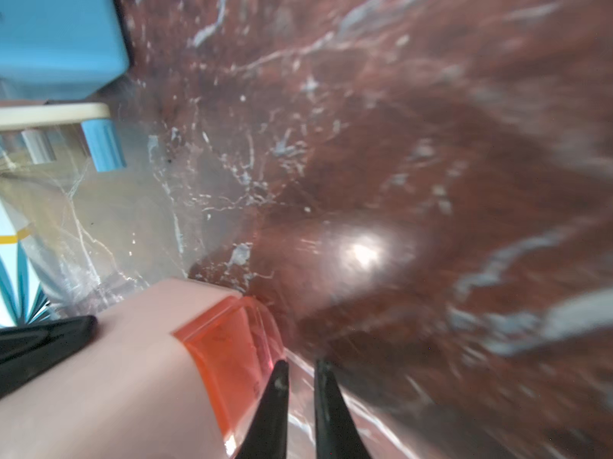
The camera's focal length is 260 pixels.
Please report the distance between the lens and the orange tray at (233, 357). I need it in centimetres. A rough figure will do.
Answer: 10 centimetres
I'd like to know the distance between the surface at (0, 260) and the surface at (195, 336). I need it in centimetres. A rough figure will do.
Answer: 68 centimetres
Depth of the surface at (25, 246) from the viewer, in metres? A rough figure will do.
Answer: 0.44 metres
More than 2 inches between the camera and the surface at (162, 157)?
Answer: Yes
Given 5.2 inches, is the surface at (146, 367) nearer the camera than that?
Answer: Yes
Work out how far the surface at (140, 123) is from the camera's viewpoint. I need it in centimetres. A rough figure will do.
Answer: 12 centimetres
